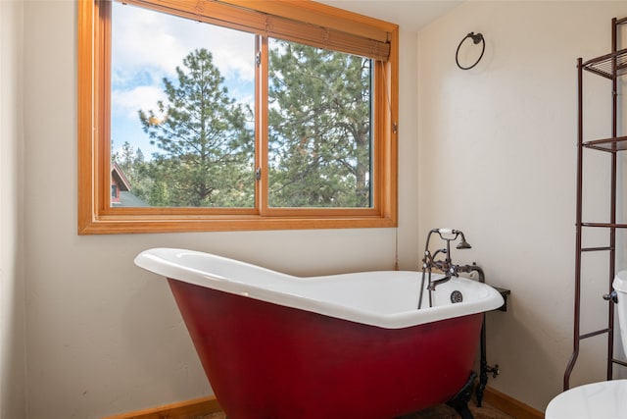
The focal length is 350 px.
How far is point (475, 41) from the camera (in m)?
1.868
